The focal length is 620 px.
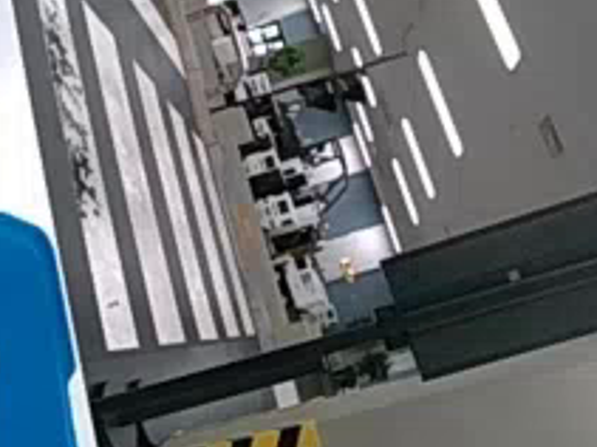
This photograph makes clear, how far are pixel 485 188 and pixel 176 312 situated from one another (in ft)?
12.165

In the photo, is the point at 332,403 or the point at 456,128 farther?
the point at 456,128

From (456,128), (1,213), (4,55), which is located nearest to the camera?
(1,213)

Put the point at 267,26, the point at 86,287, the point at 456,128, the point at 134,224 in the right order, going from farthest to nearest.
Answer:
1. the point at 267,26
2. the point at 456,128
3. the point at 134,224
4. the point at 86,287

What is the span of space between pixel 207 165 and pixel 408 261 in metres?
5.168

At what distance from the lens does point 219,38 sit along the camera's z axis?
7.624 meters

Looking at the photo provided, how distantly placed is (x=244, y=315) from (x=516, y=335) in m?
4.802

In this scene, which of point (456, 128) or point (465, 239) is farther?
point (456, 128)

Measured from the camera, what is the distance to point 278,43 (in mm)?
7742

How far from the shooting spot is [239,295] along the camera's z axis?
630.0 centimetres

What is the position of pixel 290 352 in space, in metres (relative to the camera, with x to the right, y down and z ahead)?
(-0.030, 0.341, 1.677)

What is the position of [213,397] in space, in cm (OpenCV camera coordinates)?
(-24.0, 47.9, 171.6)

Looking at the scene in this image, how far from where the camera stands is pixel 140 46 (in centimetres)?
502.8

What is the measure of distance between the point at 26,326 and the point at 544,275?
142.9 centimetres

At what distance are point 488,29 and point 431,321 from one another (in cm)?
390.3

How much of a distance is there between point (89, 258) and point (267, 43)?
563.9 centimetres

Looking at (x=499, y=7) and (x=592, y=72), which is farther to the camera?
(x=499, y=7)

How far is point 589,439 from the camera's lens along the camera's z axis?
7.442 feet

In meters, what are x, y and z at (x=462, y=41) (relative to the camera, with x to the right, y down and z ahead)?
(1.436, -1.631, 5.596)

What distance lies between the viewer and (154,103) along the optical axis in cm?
483.6

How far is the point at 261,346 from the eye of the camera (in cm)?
686.8

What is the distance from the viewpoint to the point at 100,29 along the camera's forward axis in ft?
12.769

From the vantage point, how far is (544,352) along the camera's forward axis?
8.249ft
